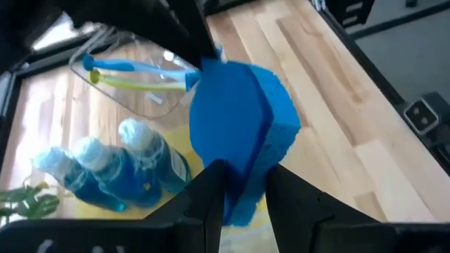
Along the image's horizontal, which way should someone push the soap bottle at (53, 161) to move it toward the blue sponge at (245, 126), right or left?
[a] right [b] left
a
Knock the blue sponge into the soap bottle at (53, 161): which way does the soap bottle at (53, 161) go on camera, right or left?
[a] right [b] left
b
If the blue sponge gets picked up only if it is not farther from the camera than the soap bottle at (53, 161), does the blue sponge get picked up?
[a] yes [b] no
a
